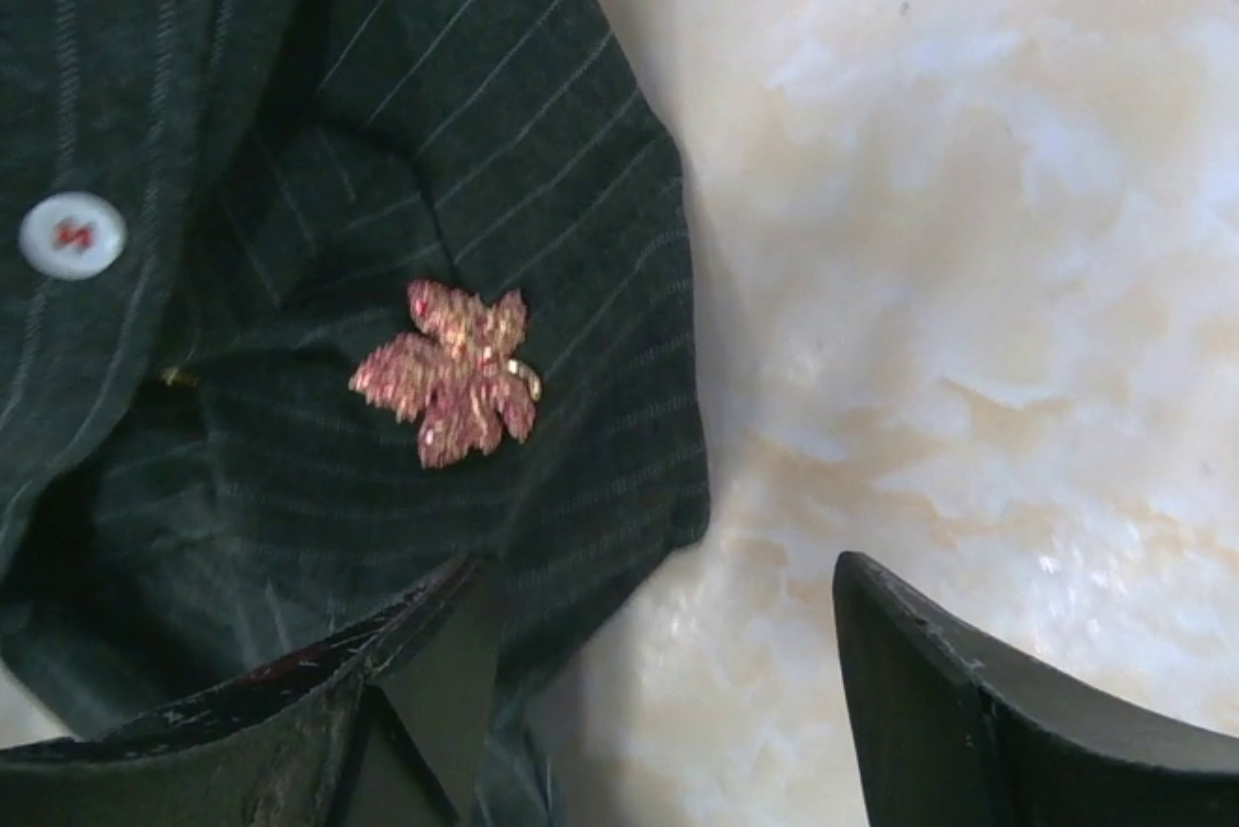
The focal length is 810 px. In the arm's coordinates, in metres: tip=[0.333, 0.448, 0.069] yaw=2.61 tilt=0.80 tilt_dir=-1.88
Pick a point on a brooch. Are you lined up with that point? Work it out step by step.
Brooch: at (441, 375)
Spot straight below the gripper: (705, 526)
Error right in the image ~ -0.061 m
Error up in the image ~ 0.034 m
Image right, in the arm's axes = (cos(yaw), sin(yaw)) = (cos(2.61), sin(2.61)) = (-0.862, 0.507)
Image up, in the arm's axes = (-sin(yaw), cos(yaw)) = (-0.507, -0.862)
Move = error right * image right + error up * image up = -0.061 * (-0.862, 0.507) + 0.034 * (-0.507, -0.862) = (0.035, -0.060) m
Goal = tip + move = (0.333, 0.448) + (0.035, -0.060) = (0.368, 0.388) m
Distance to move = sqrt(0.035**2 + (-0.060)**2) = 0.069 m
Lined up (within 0.02 m)? 0.069 >= 0.02, so no
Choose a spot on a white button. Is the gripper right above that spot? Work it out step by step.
White button: at (72, 229)
Spot straight below the gripper: (705, 526)
Error right in the image ~ -0.088 m
Error up in the image ~ 0.057 m
Image right, in the arm's axes = (cos(yaw), sin(yaw)) = (cos(2.61), sin(2.61)) = (-0.862, 0.507)
Image up, in the arm's axes = (-sin(yaw), cos(yaw)) = (-0.507, -0.862)
Move = error right * image right + error up * image up = -0.088 * (-0.862, 0.507) + 0.057 * (-0.507, -0.862) = (0.047, -0.094) m
Goal = tip + move = (0.333, 0.448) + (0.047, -0.094) = (0.380, 0.354) m
Distance to move = sqrt(0.047**2 + (-0.094)**2) = 0.105 m
Lined up (within 0.02 m)? 0.105 >= 0.02, so no
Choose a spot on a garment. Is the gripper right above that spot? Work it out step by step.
Garment: at (342, 149)
Spot straight below the gripper: (705, 526)
Error right in the image ~ -0.074 m
Error up in the image ~ 0.082 m
Image right, in the arm's axes = (cos(yaw), sin(yaw)) = (cos(2.61), sin(2.61)) = (-0.862, 0.507)
Image up, in the arm's axes = (-sin(yaw), cos(yaw)) = (-0.507, -0.862)
Move = error right * image right + error up * image up = -0.074 * (-0.862, 0.507) + 0.082 * (-0.507, -0.862) = (0.022, -0.108) m
Goal = tip + move = (0.333, 0.448) + (0.022, -0.108) = (0.355, 0.340) m
Distance to move = sqrt(0.022**2 + (-0.108)**2) = 0.110 m
Lined up (within 0.02 m)? 0.110 >= 0.02, so no
